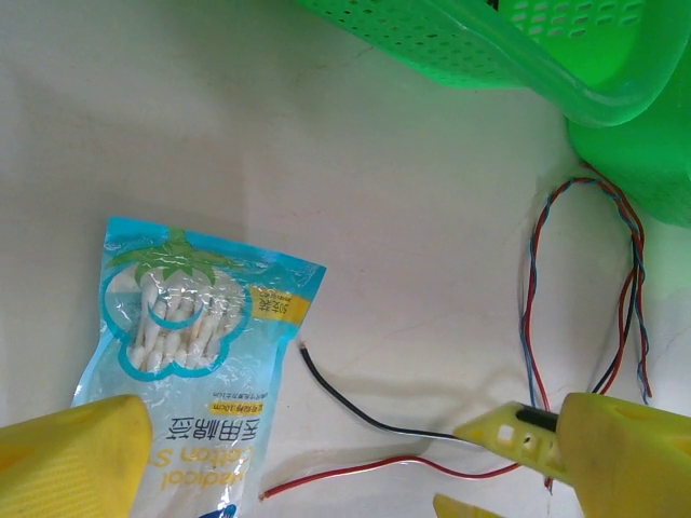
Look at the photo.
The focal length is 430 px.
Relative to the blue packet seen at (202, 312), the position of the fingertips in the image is lower.
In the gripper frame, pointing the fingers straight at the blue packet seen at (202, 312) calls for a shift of 2.5 inches left and 1.1 inches down.
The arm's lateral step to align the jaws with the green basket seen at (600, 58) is 4.8 inches right.
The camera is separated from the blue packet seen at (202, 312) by 7.1 inches.
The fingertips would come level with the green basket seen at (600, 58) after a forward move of 6.3 inches.
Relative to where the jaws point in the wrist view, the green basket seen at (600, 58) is 2.8 inches up.
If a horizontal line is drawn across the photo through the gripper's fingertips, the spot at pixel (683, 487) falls below it.
